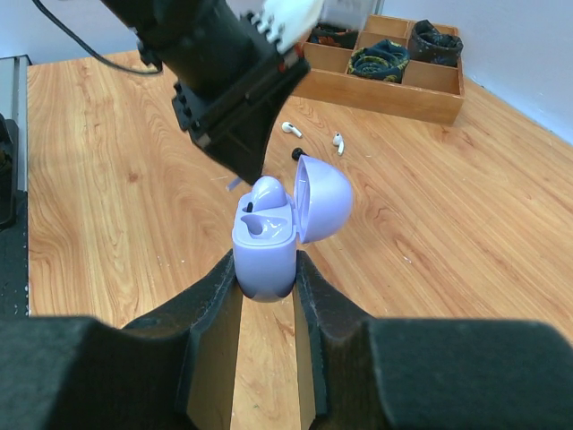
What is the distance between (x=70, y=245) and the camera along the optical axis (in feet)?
1.159

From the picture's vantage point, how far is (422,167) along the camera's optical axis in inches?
18.05

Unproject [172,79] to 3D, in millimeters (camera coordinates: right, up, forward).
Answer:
(-185, 222, 575)

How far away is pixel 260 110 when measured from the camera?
0.856 feet

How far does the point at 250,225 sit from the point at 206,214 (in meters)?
0.282

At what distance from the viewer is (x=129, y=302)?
31.7 cm

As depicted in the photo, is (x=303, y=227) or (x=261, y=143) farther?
(x=261, y=143)

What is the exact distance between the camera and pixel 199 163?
0.444 meters

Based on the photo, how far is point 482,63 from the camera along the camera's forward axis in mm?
627

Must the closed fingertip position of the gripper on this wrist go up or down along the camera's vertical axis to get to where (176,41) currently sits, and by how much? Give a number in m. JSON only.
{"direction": "up", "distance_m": 0.120}

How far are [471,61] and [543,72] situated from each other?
0.447ft

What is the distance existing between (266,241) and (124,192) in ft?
1.158

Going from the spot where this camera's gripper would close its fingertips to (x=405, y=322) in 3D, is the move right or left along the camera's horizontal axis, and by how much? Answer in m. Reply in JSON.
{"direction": "right", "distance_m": 0.019}

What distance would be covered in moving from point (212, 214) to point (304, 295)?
1.005 feet

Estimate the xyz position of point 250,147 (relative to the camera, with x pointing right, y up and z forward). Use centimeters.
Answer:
(-2.7, 5.3, 28.5)

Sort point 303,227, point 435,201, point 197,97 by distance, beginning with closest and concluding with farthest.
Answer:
point 303,227, point 197,97, point 435,201

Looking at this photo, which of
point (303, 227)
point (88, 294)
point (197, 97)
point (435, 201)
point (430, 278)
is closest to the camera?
point (303, 227)

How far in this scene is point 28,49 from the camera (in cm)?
59.9

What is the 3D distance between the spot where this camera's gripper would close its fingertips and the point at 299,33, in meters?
0.157

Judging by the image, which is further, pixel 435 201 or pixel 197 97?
pixel 435 201

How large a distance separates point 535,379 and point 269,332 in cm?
29.0

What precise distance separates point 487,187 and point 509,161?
7.4cm

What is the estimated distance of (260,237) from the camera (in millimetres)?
107

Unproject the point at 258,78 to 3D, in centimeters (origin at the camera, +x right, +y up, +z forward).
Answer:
(-1.7, 8.8, 22.9)

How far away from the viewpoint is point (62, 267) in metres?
0.337

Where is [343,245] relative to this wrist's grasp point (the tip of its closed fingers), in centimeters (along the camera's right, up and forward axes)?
(6.9, -1.6, 22.1)

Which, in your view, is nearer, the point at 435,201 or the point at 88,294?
the point at 88,294
